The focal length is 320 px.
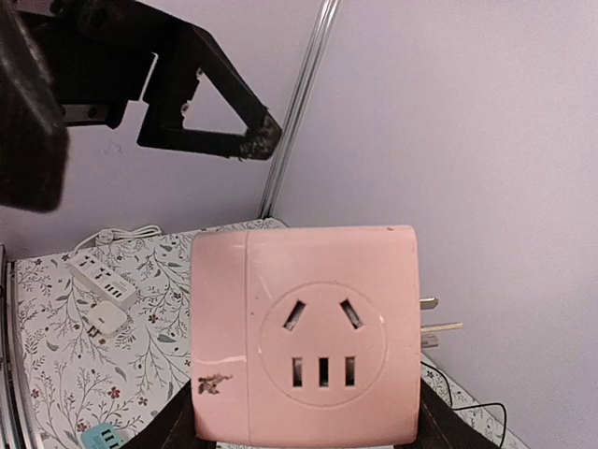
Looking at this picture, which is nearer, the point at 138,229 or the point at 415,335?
the point at 415,335

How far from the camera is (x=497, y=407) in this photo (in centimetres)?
50.1

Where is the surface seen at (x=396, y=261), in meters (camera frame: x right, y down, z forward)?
(0.023, 0.009, 0.074)

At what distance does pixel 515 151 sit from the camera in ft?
1.49

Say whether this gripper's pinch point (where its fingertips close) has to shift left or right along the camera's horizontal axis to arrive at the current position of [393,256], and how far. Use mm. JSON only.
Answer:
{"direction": "right", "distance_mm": 21}

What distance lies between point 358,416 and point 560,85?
0.58 metres

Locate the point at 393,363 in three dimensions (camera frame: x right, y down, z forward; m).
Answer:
(0.022, 0.033, 0.068)

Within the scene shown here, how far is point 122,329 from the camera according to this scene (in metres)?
0.47

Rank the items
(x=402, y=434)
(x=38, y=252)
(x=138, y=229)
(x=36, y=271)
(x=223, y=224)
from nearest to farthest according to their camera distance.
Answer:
(x=402, y=434) < (x=36, y=271) < (x=38, y=252) < (x=138, y=229) < (x=223, y=224)

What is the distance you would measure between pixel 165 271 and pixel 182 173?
9.53 inches

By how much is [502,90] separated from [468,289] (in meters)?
0.38

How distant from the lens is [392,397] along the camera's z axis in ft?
0.22

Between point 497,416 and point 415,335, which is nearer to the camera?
point 415,335

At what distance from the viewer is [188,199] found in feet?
2.54

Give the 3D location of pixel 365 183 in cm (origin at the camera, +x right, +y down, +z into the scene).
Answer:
(14.7, -8.7, 70.1)

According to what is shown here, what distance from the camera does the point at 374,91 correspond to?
25.55 inches

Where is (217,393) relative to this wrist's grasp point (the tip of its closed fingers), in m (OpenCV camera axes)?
(-0.022, -0.010, -0.023)

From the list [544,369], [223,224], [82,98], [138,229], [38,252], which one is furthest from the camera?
[223,224]

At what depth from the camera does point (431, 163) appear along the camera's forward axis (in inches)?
22.80

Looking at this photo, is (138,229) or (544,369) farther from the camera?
(138,229)

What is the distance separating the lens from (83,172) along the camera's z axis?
0.55m

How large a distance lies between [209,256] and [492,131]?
56.6cm

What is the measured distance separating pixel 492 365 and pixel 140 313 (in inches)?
26.83

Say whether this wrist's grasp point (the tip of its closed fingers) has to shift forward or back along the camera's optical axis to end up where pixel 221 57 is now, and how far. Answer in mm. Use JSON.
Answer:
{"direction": "forward", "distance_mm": 33}

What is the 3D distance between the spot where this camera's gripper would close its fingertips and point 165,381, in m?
0.43

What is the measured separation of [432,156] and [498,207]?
0.534 feet

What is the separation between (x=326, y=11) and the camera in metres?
0.68
